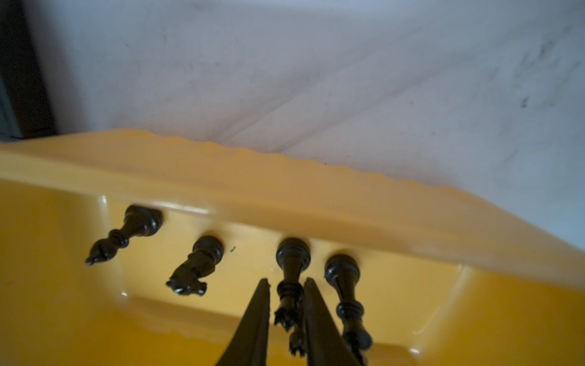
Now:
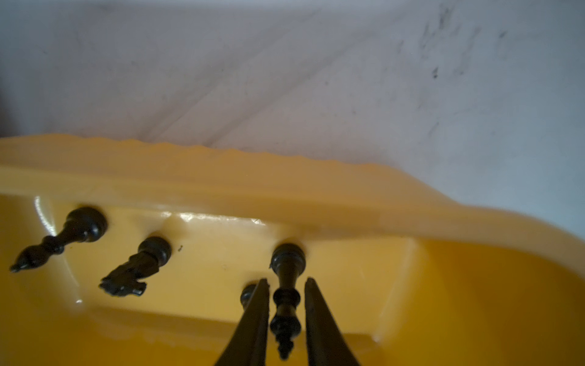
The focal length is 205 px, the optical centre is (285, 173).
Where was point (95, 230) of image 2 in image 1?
[153, 223]
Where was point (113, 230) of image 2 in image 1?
[167, 225]
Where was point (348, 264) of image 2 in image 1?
[398, 279]
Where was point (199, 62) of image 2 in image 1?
[285, 70]
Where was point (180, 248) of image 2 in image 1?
[233, 249]
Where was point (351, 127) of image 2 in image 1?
[427, 147]
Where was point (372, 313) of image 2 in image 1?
[412, 327]
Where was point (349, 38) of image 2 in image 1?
[443, 60]
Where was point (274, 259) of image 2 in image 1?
[329, 269]
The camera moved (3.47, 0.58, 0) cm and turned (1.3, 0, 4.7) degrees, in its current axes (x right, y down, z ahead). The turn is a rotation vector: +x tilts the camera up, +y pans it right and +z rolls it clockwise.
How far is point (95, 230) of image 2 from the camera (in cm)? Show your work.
Match in image 1: (153, 223)
Lens distortion: small
With the camera's turn undone = (153, 223) rotated by (-1.3, 0, -4.7) degrees = (157, 239)
Disparity in x = 157 - 95 = 62 px
Pixels from centre = 157 - 285 = -128 px
Depth = (focal length * move right - pixels from centre * move ahead) / disparity = (205 * 3.47 - (-128) * 0) / 62 = (711.35 - 0) / 62 = 711.35 / 62 = 11.5 cm
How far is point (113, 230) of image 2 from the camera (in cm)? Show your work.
Match in image 1: (167, 225)
Lens distortion: small
With the camera's turn undone = (167, 225) rotated by (-1.3, 0, -4.7) degrees = (171, 240)
Disparity in x = 171 - 113 = 58 px
Pixels from centre = 171 - 285 = -114 px
Depth = (focal length * move right - pixels from centre * move ahead) / disparity = (205 * 3.47 - (-114) * 0) / 58 = (711.35 - 0) / 58 = 711.35 / 58 = 12.3 cm
